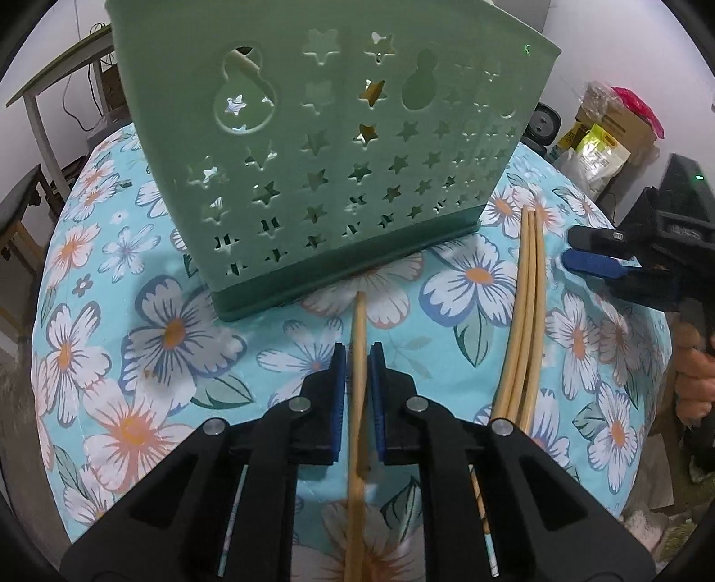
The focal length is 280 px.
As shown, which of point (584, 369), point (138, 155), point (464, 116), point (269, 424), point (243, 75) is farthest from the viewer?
point (138, 155)

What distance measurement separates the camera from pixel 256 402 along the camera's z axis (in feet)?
0.337

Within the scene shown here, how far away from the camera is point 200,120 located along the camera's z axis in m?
0.052

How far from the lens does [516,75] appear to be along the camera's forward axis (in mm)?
78

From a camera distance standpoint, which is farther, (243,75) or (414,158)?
(414,158)

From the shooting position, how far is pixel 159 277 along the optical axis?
0.417 feet

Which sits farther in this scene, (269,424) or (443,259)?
(443,259)

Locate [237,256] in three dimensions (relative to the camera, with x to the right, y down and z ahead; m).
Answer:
(-0.047, -0.013, 0.101)

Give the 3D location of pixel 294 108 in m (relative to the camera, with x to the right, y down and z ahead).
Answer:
(-0.018, -0.050, 0.063)

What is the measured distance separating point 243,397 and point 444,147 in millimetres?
137

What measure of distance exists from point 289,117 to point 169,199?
0.043 m

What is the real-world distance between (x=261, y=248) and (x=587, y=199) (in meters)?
0.360

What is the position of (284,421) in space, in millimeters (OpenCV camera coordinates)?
(-21, 37, 71)

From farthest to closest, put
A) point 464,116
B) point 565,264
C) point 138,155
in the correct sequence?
point 138,155
point 565,264
point 464,116

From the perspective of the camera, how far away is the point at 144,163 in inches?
7.34

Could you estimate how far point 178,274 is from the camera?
13.1cm

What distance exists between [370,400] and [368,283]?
5.8cm

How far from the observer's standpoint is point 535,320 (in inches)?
5.29

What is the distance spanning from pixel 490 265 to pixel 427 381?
0.282 feet

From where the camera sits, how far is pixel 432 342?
125mm

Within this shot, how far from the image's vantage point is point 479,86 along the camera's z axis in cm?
8.0

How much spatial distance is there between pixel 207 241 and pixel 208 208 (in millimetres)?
15
